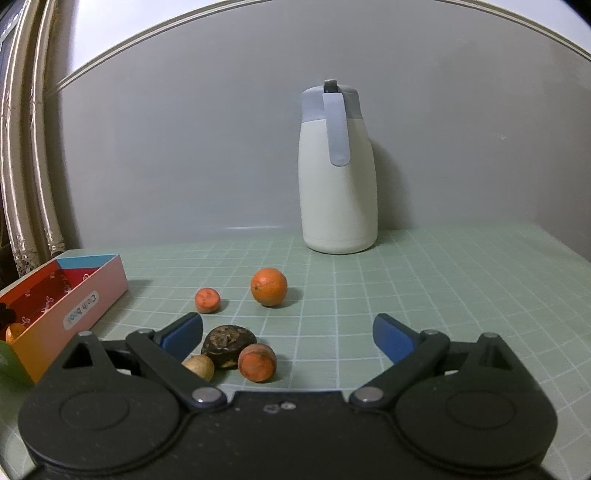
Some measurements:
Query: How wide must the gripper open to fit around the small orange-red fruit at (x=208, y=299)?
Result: Approximately 3.2 centimetres.
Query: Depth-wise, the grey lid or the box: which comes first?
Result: The box.
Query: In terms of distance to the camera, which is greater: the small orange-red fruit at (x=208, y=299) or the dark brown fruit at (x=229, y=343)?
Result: The small orange-red fruit.
